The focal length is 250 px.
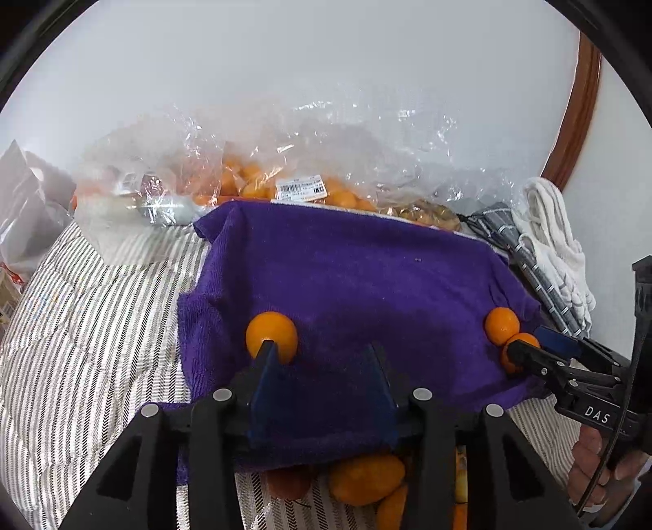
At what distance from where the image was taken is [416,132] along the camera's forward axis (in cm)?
29.0

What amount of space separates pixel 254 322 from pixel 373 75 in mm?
358

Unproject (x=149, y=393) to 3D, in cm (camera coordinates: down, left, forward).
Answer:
(6.7, 10.5, 11.4)

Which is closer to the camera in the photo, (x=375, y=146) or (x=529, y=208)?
(x=375, y=146)

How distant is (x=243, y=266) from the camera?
188 mm

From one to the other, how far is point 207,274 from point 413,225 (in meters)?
0.222

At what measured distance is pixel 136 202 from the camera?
0.635 feet

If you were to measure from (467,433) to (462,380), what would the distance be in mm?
128

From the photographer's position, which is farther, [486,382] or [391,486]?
[486,382]

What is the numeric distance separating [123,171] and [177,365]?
0.734 ft

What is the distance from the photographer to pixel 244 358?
13.8 cm

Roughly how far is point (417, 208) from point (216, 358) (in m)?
0.322

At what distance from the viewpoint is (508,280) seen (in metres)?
0.254

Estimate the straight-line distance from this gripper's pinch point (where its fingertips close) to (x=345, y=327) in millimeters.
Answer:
54

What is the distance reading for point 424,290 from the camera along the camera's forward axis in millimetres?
236

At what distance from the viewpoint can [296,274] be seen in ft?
0.687

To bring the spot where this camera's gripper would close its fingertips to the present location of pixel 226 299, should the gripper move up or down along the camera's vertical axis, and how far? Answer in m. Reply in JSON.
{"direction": "up", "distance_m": 0.025}

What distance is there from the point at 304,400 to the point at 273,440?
47mm

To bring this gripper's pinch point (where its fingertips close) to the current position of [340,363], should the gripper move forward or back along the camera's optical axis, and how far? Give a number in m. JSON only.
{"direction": "forward", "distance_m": 0.028}

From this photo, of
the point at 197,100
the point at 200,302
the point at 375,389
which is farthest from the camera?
the point at 197,100

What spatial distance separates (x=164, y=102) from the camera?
0.751ft

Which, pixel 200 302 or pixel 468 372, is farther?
pixel 468 372

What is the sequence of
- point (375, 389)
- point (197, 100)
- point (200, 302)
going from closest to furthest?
point (375, 389)
point (200, 302)
point (197, 100)

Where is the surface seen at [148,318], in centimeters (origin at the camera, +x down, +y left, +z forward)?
(2.6, 12.7, 14.9)

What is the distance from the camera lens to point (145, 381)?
118 millimetres

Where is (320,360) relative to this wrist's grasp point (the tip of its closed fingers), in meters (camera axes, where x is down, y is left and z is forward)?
(0.015, 0.002, 0.027)

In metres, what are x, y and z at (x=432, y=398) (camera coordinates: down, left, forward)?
(0.039, -0.037, 0.072)
